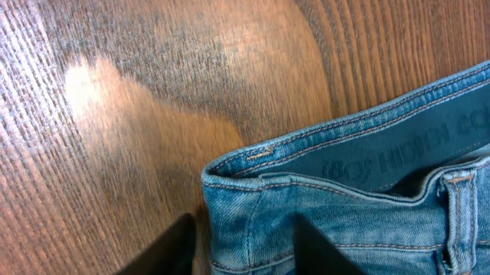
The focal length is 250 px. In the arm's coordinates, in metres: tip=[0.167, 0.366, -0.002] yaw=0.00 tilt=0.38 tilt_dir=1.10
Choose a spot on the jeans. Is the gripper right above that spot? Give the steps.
Jeans: pixel (380, 172)
Going straight down, the gripper lands at: (242, 224)
Offset right in the picture ≈ 0.068 m
Offset up in the picture ≈ 0.015 m
Picture right, in the arm's axes = (cos(yaw), sin(yaw)) = (cos(0.00), sin(0.00)) = (1.000, 0.000)
Picture up, in the arm's axes = (-sin(yaw), cos(yaw)) = (0.000, 1.000)
Move = offset right × picture right + offset up × picture up = 0.068 × (1.000, 0.000) + 0.015 × (0.000, 1.000) = (0.068, 0.015) m
New position = tip + move = (0.167, 0.366) + (0.068, 0.015) = (0.235, 0.381) m
Distance to move = √(0.068² + 0.015²) = 0.070 m
Lined up (within 0.02 m)? 0.070 ≥ 0.02, so no
